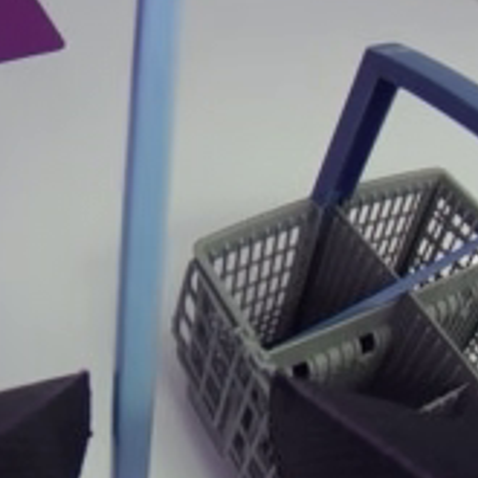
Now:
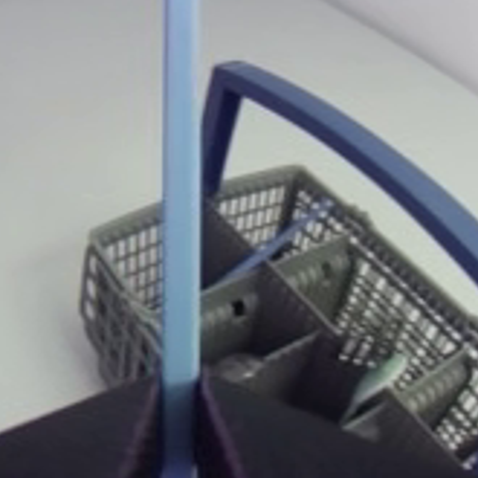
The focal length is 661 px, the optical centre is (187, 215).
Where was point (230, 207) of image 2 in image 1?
[360, 214]
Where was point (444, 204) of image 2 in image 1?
out of view
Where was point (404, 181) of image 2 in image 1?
out of view
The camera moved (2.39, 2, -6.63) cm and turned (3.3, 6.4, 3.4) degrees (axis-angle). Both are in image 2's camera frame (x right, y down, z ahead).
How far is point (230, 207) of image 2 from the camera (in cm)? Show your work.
Match in image 1: (360, 214)
Lens distortion: small
Corrected for the turn = (360, 214) rotated by (-3.3, -6.4, -3.4) degrees = (284, 244)
Disparity in x = 284 - 230 = 54 px
Pixels from centre = 284 - 187 = 97 px
Depth = (focal length × move right - pixels from centre × move ahead) / disparity = (661 × 2.39 - 97 × (-6.63)) / 54 = (1579.79 - (-643.11)) / 54 = 2222.9 / 54 = 41.2 cm
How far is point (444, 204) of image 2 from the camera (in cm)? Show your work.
Match in image 1: out of view, so can't triangulate
Depth ≈ 23.1 cm
